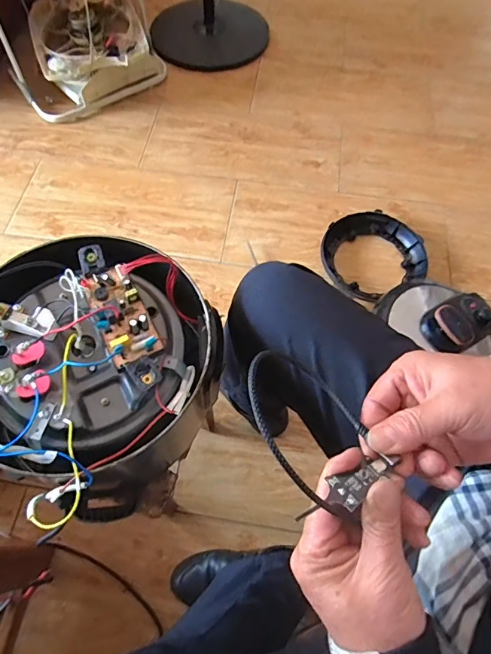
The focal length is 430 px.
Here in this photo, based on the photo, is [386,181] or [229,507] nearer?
[229,507]

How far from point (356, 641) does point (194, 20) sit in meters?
1.838

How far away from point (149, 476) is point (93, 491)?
0.068 metres

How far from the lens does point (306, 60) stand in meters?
1.558

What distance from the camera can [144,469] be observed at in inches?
20.66

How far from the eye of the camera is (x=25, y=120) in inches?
53.14

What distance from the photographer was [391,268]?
3.794 feet

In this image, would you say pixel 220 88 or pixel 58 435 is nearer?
pixel 58 435

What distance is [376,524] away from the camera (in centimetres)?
29.9

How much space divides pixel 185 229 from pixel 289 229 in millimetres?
291

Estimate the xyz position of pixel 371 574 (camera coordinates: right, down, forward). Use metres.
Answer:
(0.083, 0.163, 0.292)

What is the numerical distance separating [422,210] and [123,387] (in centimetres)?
108.8

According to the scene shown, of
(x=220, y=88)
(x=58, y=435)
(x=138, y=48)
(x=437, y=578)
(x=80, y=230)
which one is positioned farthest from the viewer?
(x=220, y=88)

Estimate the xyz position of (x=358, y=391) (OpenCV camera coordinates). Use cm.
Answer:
(11.4, 6.5, 44.1)

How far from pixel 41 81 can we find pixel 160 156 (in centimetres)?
46.8

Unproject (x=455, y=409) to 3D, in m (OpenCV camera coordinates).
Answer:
(0.146, 0.057, 0.305)

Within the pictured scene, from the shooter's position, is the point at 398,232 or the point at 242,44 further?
the point at 242,44

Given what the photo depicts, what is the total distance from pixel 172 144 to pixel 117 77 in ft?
1.027

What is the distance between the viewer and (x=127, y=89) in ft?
4.548

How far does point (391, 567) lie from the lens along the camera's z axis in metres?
0.291

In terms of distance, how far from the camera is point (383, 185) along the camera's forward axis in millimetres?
1276

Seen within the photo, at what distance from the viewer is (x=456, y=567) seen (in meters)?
0.366

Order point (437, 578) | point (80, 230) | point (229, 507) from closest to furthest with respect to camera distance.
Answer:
1. point (437, 578)
2. point (229, 507)
3. point (80, 230)
